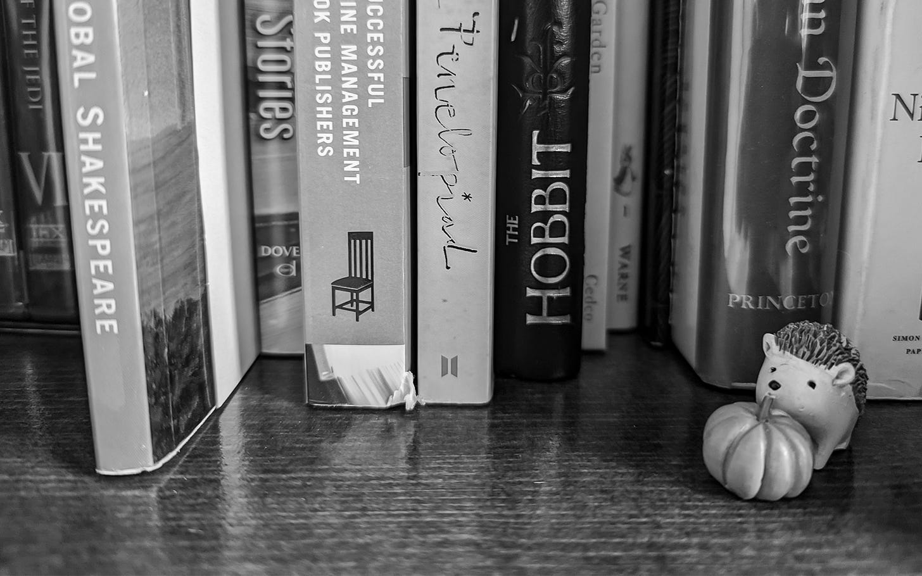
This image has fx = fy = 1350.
Please work out how wide the hedgehog figurine at [814, 381] is.

0.031m

Depth to the hedgehog figurine at [814, 381], please.

0.382m

